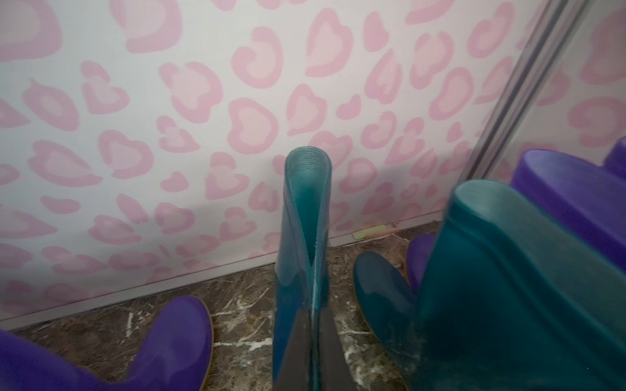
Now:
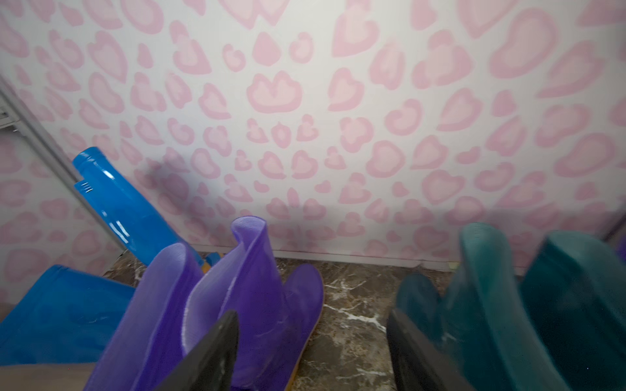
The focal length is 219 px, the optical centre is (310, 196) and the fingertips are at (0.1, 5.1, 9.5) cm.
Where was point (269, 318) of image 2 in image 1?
out of view
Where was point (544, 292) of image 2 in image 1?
[458, 273]
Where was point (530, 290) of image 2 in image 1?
[441, 271]
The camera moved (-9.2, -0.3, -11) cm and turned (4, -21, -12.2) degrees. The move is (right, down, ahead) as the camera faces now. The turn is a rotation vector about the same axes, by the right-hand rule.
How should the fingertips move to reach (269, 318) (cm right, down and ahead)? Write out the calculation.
Match in image 1: out of view, so can't triangulate
Depth by eye: about 28.0 cm
Right of the camera: about -5.3 cm
Down from the camera: about 14.6 cm
Offset = (right, down, depth) - fingertips = (-5.3, 14.6, 28.0) - (0.1, 5.1, 9.5) = (-5.4, 9.5, 18.5) cm
Between the fingers? no
